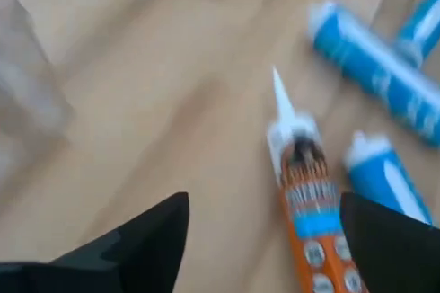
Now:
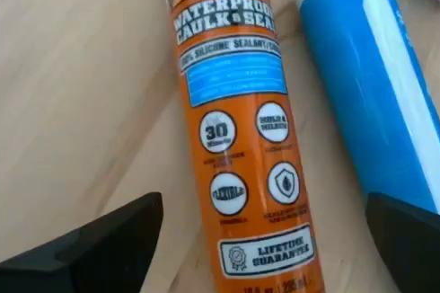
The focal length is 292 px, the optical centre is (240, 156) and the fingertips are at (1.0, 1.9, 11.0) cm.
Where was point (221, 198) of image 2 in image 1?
[319, 290]
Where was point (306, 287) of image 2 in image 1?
out of view
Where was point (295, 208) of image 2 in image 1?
out of view
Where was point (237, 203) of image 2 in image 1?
out of view
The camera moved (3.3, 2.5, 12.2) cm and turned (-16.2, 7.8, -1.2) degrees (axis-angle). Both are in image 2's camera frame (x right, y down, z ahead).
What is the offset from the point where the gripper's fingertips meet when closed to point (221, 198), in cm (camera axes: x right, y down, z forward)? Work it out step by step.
Same point in image 1: (319, 290)
Lens distortion: small
Without the rotation = (319, 290) rotated by (16.2, -7.8, 1.2) degrees = (271, 198)
Parallax in x = 271 − 221 = 50 px
Pixels from centre = 271 − 240 = 31 px
Depth = (focal length × move right − pixels from centre × move ahead) / parallax = (292 × 3.3 − 31 × 12.2) / 50 = (963.6 − 378.2) / 50 = 585.4 / 50 = 11.7 cm
Right of the camera = (x − centre x) × depth / focal length = (221 − 240) × 11.7 / 292 = -0.8 cm
Down from the camera = (y − centre y) × depth / focal length = (198 − 156) × 11.7 / 292 = 1.7 cm
From the fingertips = (right, down, depth) − fingertips = (-0.8, 1.7, 11.7) − (1.0, 1.9, 11.0) = (-1.8, -0.2, 0.7) cm
Between the fingers? maybe
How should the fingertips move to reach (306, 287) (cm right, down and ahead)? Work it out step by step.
Same point in image 1: out of view, so can't triangulate
Estimated depth ≈ 11.3 cm
Right of the camera = (x − centre x) × depth / focal length = (306 − 240) × 11.3 / 292 = 2.6 cm
Down from the camera = (y − centre y) × depth / focal length = (287 − 156) × 11.3 / 292 = 5.1 cm
From the fingertips = (right, down, depth) − fingertips = (2.6, 5.1, 11.3) − (1.0, 1.9, 11.0) = (1.6, 3.2, 0.3) cm
Between the fingers? no
